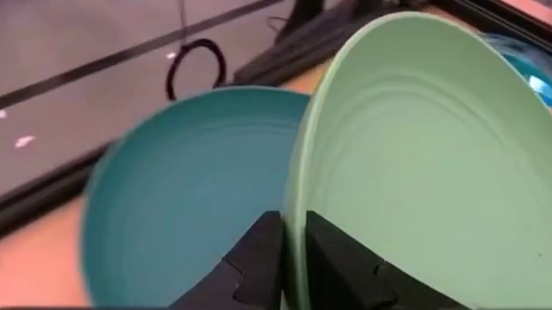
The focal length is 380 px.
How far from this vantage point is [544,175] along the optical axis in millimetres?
227

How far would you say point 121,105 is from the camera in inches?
59.22

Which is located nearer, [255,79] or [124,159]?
[124,159]

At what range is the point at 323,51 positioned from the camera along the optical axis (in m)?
0.437

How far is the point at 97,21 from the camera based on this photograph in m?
1.838

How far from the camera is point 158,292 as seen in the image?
210mm

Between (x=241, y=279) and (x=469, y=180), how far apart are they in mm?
172

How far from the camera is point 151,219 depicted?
0.236 m

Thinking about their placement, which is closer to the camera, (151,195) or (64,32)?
(151,195)

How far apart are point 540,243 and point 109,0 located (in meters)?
2.195

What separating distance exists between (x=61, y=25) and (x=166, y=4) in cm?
54.2

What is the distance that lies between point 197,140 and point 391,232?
164 mm

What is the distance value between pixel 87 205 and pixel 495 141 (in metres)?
0.232

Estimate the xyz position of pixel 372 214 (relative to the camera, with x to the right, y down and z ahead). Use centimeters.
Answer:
(3.7, 2.3, 15.2)

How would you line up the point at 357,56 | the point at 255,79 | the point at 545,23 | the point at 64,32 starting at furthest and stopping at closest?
the point at 64,32
the point at 545,23
the point at 255,79
the point at 357,56

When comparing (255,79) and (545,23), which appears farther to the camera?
(545,23)

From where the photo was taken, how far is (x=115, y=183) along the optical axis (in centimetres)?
22.9

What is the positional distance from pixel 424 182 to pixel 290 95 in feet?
0.498

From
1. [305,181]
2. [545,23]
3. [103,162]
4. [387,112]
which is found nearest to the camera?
[305,181]

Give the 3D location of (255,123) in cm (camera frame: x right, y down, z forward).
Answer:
(-1.7, -2.4, 30.1)

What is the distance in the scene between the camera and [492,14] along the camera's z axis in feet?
1.833

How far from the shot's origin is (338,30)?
469mm

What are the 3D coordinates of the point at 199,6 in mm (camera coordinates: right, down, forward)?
(-413, -798, 2062)
